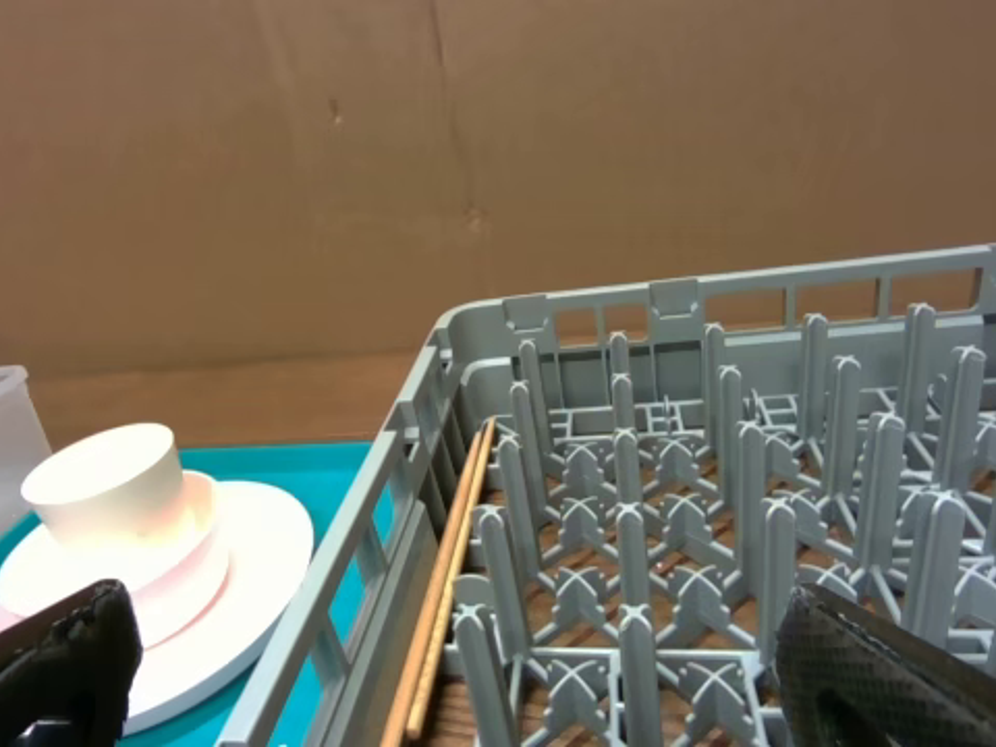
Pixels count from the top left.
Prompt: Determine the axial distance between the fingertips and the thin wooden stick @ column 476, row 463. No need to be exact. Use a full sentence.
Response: Along the gripper's pointing direction, the thin wooden stick @ column 476, row 463 lies ahead of the fingertips by 29 centimeters.

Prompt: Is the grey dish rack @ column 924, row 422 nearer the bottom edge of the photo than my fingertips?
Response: No.

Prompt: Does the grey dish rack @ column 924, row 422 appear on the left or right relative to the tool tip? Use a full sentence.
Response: The grey dish rack @ column 924, row 422 lies to the gripper's right.

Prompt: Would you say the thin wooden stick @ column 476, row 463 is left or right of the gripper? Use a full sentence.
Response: Compared with the jaws, the thin wooden stick @ column 476, row 463 is off to the right.

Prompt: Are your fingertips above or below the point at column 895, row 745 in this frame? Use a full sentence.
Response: In the frame, the fingertips are above the point at column 895, row 745.

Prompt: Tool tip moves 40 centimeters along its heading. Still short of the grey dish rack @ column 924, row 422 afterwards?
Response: no

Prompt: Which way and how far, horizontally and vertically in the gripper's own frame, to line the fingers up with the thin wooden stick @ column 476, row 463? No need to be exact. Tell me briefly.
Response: Move the gripper 1 centimeter right and 16 centimeters down.

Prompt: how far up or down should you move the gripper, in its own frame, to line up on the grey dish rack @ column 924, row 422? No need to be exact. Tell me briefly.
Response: You'd move 11 centimeters down.

